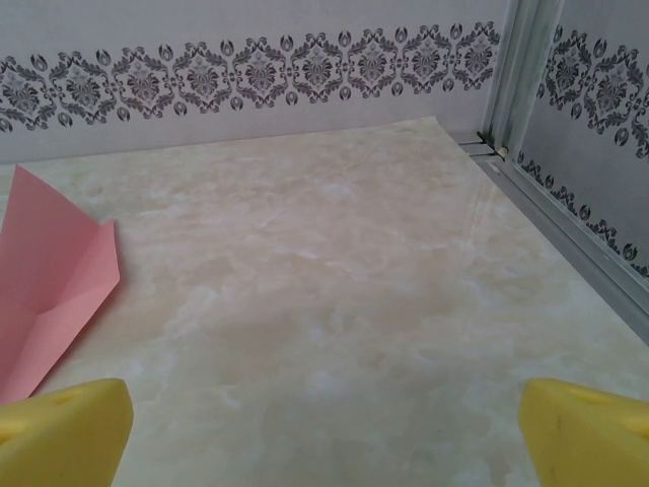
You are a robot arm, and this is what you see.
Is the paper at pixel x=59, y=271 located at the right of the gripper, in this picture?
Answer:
no
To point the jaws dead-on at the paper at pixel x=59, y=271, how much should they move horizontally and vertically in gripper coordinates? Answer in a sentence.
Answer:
The alignment correction needed for the paper at pixel x=59, y=271 in the end effector's frame is 18.8 centimeters to the left and 6.4 centimeters down.
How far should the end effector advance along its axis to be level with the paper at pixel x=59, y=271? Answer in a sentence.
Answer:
The gripper's remaining advance to be level with the paper at pixel x=59, y=271 is 17.6 centimeters.
